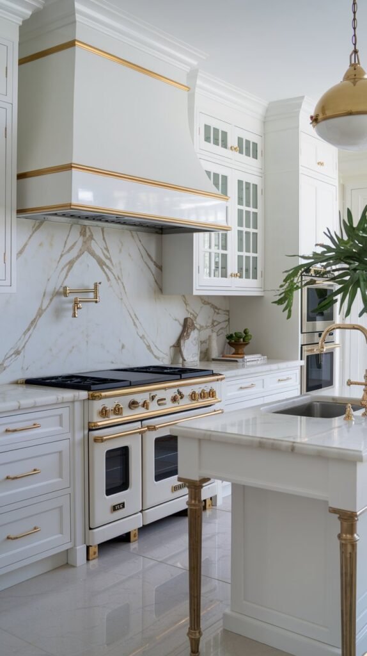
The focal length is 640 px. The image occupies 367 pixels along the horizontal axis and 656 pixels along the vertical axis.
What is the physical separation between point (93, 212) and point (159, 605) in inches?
78.2

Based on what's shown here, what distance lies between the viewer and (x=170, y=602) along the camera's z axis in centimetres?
293

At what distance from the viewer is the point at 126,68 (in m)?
3.78

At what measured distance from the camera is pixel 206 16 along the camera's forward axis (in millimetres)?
3598

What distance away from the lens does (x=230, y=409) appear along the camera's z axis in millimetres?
4516

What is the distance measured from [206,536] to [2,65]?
2808 mm

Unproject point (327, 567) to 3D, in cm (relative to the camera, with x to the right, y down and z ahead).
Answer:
(52, 87, 233)

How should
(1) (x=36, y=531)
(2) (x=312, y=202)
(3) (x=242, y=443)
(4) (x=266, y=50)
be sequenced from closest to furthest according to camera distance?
(3) (x=242, y=443) < (1) (x=36, y=531) < (4) (x=266, y=50) < (2) (x=312, y=202)

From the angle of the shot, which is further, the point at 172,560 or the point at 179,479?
the point at 172,560

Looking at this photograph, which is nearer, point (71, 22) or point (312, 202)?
point (71, 22)

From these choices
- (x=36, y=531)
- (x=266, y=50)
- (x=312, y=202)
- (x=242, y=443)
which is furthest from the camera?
(x=312, y=202)

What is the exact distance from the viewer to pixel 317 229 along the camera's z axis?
5.50 metres

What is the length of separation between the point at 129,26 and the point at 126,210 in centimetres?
108

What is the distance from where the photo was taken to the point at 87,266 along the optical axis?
4.13 metres

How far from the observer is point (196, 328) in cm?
509

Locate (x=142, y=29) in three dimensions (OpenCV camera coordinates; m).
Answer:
(-0.24, -1.75, 3.76)

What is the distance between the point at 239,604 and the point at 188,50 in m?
3.24

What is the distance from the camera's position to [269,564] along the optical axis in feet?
8.17

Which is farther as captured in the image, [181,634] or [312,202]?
[312,202]

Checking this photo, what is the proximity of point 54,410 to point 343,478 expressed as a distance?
1675 millimetres

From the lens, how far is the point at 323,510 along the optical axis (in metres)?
2.34

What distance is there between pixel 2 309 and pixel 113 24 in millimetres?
1731

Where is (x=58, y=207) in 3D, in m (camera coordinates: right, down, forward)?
(-0.65, -0.63, 3.35)
